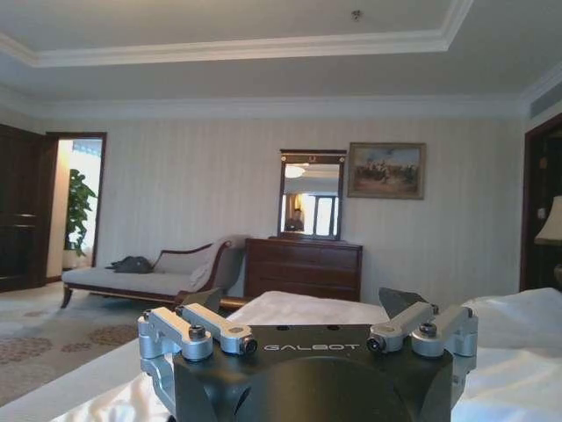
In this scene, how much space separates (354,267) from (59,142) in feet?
13.167

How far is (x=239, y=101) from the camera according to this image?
394.1cm

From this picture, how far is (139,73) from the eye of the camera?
3367 millimetres

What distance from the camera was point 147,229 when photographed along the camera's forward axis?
4.087 m

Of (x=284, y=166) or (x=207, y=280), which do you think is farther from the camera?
(x=284, y=166)

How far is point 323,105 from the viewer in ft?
12.351

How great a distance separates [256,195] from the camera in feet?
12.674

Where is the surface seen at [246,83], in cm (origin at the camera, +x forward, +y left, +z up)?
(349.5, 35.6, 132.0)

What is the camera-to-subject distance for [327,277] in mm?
3233

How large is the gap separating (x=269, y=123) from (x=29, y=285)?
3.504 m

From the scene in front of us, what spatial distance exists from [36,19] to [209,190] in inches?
82.55

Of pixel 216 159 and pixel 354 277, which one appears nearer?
pixel 354 277

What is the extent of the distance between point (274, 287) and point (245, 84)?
2058 mm

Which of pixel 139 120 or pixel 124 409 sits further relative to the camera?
pixel 139 120

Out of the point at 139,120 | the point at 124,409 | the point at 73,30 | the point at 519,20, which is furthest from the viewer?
the point at 139,120

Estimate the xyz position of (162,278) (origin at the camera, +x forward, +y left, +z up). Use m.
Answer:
(3.512, 1.216, -0.649)

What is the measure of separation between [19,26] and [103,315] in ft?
8.581

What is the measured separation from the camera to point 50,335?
269.1cm

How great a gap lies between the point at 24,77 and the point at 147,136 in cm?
131.2

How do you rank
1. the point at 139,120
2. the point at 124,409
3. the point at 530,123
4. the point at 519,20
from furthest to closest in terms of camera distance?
the point at 139,120 > the point at 530,123 > the point at 519,20 > the point at 124,409

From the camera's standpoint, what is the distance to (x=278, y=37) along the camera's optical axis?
2833 mm

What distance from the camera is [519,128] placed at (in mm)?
3371

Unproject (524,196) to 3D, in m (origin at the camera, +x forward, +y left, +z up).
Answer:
(3.238, -2.300, 0.169)
